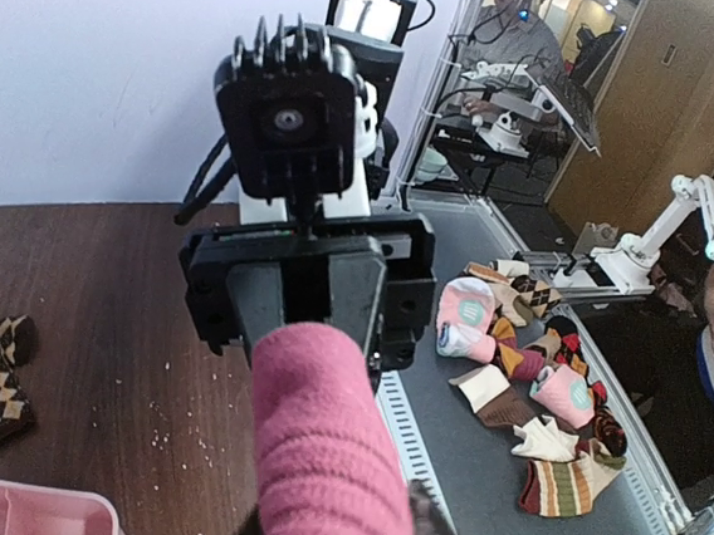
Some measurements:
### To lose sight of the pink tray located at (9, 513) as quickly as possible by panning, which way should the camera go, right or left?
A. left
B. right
B.

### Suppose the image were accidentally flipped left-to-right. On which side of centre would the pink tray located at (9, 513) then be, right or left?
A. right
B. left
A.

